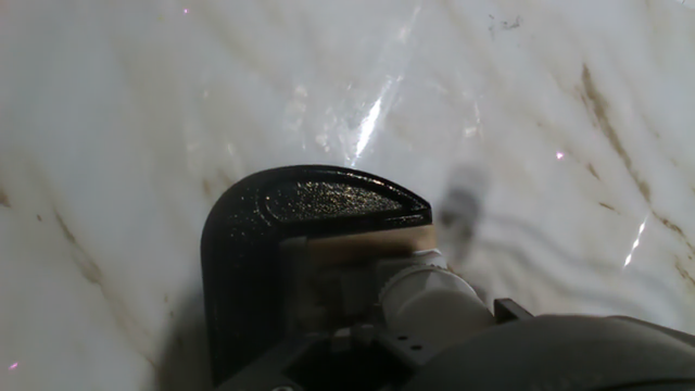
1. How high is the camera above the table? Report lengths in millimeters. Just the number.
306
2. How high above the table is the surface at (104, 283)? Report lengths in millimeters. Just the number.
0
